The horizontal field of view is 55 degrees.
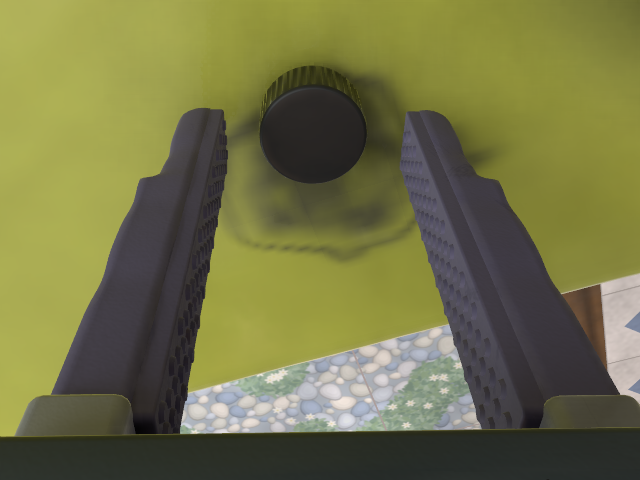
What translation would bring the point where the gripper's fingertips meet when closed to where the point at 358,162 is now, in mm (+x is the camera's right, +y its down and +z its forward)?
(13, 3, 24)

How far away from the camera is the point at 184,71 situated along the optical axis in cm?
17.3

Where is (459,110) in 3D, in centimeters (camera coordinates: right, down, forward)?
(4.2, -3.9, 18.3)

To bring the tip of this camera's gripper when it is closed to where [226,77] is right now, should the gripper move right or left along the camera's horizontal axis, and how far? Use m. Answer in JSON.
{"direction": "left", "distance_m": 0.025}

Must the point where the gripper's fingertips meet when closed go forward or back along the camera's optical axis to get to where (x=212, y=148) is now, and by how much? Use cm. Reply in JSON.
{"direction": "back", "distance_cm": 2.5}

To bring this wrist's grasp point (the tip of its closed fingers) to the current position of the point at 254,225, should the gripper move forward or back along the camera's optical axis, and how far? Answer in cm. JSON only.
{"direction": "forward", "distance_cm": 3.6}

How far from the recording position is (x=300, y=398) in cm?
131.9

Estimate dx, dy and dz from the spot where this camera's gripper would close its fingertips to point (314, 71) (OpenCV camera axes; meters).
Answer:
(0.000, -0.019, 0.002)

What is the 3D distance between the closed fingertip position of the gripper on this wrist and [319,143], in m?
0.003

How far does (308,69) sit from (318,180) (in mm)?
31

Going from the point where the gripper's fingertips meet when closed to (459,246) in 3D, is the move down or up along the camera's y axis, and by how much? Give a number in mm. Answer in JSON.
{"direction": "down", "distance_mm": 29}

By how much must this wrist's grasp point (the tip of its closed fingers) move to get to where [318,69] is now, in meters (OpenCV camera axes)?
(0.001, -0.020, 0.003)

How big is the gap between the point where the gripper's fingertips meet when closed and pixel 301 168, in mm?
11

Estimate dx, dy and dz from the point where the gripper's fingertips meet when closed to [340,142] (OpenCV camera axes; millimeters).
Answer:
(7, 1, 3)

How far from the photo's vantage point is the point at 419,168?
142 millimetres

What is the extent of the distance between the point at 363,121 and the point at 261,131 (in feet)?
0.091

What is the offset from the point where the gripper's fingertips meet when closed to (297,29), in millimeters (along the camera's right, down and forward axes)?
(-5, -30, 1)

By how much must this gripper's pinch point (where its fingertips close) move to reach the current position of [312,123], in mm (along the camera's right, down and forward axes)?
(-1, -4, -1)

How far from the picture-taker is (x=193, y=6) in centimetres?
16.3

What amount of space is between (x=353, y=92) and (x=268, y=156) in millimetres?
29
